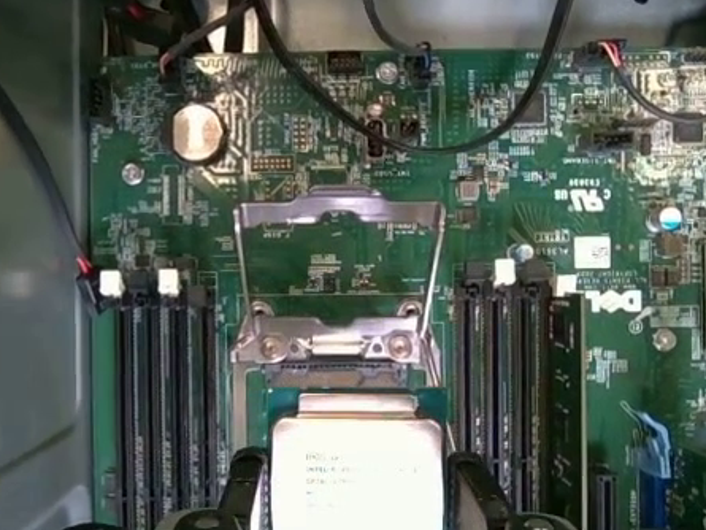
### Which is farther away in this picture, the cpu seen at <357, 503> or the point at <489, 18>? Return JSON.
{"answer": "point at <489, 18>"}

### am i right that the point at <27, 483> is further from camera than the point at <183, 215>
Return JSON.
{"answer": false}

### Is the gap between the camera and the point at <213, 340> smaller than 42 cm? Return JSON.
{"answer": true}

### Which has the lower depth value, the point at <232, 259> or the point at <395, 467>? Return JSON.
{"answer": "point at <395, 467>"}

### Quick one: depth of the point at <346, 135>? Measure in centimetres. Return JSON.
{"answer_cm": 23.2}

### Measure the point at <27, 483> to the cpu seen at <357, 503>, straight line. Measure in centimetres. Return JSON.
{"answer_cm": 10.5}

